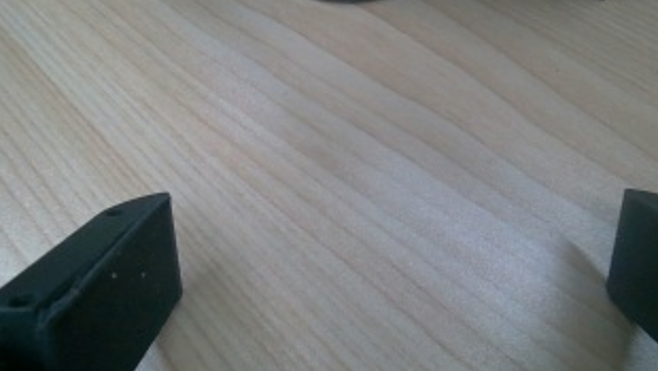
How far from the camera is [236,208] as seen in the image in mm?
112

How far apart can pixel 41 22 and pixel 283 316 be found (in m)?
0.118

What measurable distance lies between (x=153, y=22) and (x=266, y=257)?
8.4 centimetres

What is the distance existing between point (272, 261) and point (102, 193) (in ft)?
0.152

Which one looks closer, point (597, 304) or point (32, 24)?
point (597, 304)

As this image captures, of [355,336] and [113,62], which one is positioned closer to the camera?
[355,336]

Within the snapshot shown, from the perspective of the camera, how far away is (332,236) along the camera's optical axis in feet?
0.354

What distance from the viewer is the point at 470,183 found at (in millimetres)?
113

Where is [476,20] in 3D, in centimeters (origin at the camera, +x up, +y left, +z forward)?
(5.1, -4.5, 13.9)

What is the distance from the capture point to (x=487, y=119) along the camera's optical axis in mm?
121

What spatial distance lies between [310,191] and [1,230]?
0.075 m

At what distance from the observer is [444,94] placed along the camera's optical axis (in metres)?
0.125

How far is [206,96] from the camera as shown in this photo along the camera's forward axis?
5.02 inches

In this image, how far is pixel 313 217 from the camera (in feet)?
0.361

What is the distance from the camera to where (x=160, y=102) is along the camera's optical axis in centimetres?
12.7

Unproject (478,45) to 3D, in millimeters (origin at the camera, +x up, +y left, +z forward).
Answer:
(41, -44, 134)

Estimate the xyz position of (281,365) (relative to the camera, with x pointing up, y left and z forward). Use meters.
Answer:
(-0.038, 0.010, 0.097)

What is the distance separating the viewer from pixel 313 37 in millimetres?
137

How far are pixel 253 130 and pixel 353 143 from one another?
0.026 metres

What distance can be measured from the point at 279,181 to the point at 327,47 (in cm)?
4.6
